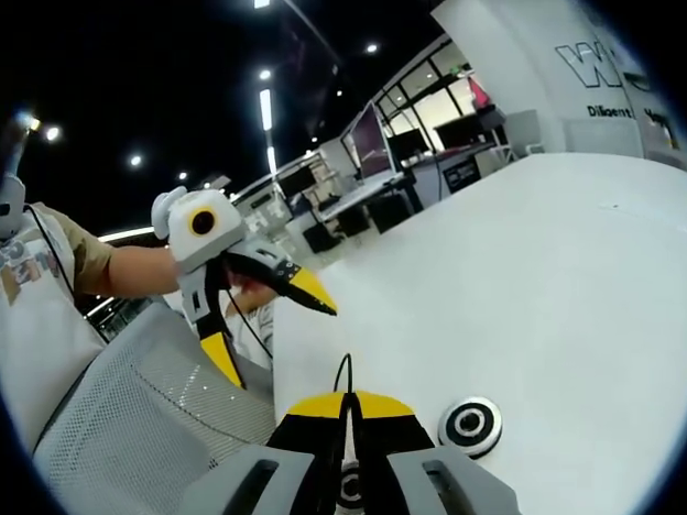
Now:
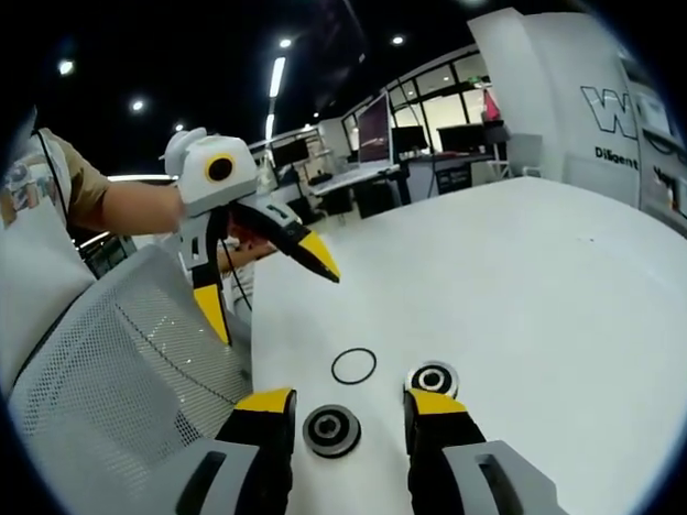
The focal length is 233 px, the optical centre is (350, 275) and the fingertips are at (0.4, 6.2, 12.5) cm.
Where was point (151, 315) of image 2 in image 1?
[165, 372]
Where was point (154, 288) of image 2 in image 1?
[165, 345]
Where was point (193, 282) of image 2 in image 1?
[199, 334]
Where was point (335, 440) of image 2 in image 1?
[359, 501]
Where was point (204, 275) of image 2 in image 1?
[209, 326]
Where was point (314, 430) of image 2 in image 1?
[340, 494]
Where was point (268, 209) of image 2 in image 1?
[258, 253]
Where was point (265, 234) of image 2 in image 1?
[260, 279]
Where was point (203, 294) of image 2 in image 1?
[209, 344]
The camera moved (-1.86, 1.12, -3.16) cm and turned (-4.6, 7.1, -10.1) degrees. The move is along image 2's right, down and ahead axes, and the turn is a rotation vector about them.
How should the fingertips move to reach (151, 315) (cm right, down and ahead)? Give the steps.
Same point in image 1: (165, 372)
Lens distortion: too large to triangulate
Estimated depth ~ 19.1 cm
Right of the camera ~ -22.7 cm
Down from the camera ~ 4.5 cm
Offset = (right, down, depth) - fingertips = (-22.7, 4.5, 19.1) - (0.4, 6.2, 12.5) = (-23.1, -1.7, 6.6) cm
Is that point where the fingertips would close? no
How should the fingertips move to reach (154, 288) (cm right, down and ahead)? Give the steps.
Same point in image 1: (165, 345)
Lens distortion: too large to triangulate
Estimated depth ~ 20.9 cm
Right of the camera ~ -23.8 cm
Down from the camera ~ 1.6 cm
Offset = (right, down, depth) - fingertips = (-23.8, 1.6, 20.9) - (0.4, 6.2, 12.5) = (-24.2, -4.6, 8.4) cm
Is that point where the fingertips would close? no
